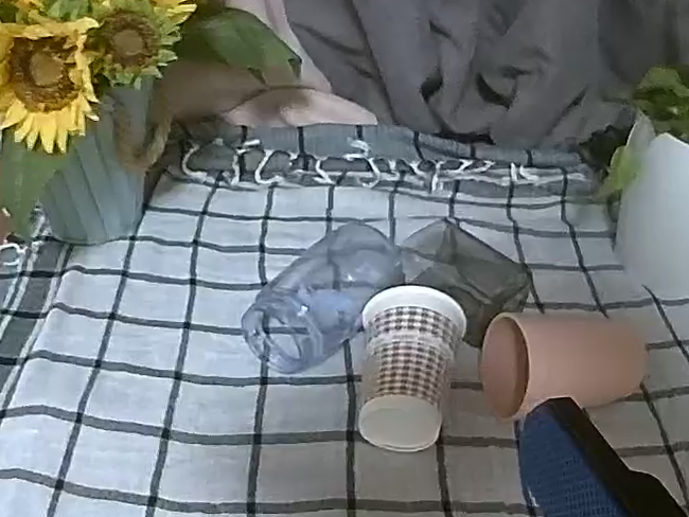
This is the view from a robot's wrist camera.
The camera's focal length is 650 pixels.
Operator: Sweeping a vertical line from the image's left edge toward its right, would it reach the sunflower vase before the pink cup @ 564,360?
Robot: yes
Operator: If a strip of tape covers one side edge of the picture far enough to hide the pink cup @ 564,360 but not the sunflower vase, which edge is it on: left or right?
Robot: right
